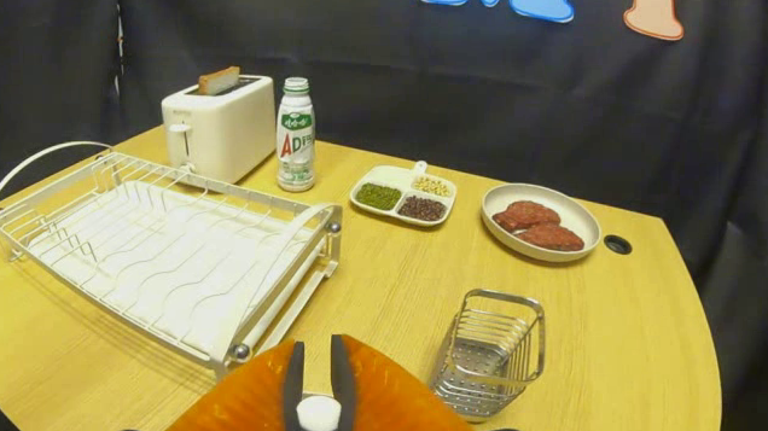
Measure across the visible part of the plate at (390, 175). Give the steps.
Real size ~ 15.7 cm
Opposite edges: (362, 178), (453, 202)
Apparent size = sqrt((453 - 362)**2 + (202 - 178)**2) = 94 px
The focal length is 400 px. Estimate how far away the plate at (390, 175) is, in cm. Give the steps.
Distance from the camera = focal length * real size / apparent size = 400 * 15.7 / 94 = 66.8 cm
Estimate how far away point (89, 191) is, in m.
0.582
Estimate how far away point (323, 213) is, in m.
0.429
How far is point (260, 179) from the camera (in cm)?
66.7
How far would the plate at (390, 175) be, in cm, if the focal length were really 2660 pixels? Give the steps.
Distance from the camera = focal length * real size / apparent size = 2660 * 15.7 / 94 = 444.3 cm
